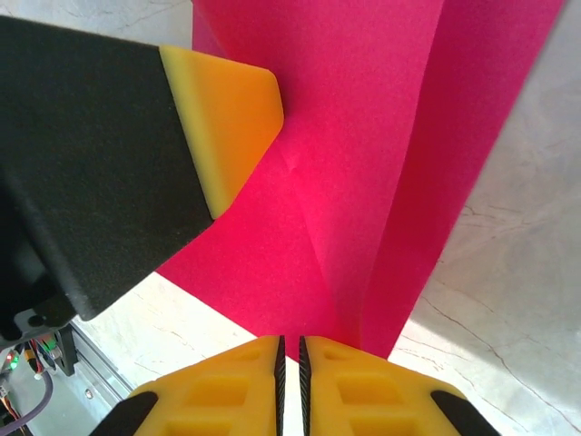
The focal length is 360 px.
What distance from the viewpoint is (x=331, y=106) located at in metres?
0.091

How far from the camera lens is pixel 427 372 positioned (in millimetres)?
104

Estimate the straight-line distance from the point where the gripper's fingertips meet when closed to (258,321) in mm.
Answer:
53

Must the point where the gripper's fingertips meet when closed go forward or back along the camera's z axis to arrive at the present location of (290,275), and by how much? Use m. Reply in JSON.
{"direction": "forward", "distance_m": 0.030}

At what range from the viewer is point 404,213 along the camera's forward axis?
0.089 m

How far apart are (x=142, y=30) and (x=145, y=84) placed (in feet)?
0.279

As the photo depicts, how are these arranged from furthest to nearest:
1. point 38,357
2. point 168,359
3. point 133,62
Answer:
point 38,357, point 168,359, point 133,62

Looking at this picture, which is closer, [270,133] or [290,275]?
[270,133]

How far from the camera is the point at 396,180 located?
0.288ft

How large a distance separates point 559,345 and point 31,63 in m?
0.117

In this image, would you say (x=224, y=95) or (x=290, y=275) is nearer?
(x=224, y=95)

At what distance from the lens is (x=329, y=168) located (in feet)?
0.319

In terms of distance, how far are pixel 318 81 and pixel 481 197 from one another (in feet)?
0.157

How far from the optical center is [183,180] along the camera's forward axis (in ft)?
0.236

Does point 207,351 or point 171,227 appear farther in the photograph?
point 207,351

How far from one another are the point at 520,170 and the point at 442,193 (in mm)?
16

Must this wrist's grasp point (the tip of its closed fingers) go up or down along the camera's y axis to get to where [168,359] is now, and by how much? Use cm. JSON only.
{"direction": "down", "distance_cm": 4.8}

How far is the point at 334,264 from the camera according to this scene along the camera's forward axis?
109 millimetres

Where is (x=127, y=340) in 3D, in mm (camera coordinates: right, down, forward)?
(-108, 82, 241)

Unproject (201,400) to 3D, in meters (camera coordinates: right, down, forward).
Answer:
(-0.016, 0.035, 0.068)

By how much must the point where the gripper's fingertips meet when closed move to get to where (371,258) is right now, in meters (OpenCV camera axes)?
(0.022, -0.024, 0.007)

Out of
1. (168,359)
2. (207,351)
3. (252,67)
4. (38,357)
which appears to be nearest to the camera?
(252,67)

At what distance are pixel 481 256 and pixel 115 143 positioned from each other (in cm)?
8.2

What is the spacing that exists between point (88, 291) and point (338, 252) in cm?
6.5

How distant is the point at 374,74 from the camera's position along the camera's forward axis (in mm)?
82

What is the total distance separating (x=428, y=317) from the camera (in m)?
0.097

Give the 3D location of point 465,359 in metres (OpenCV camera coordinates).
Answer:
(0.048, 0.037, 0.095)
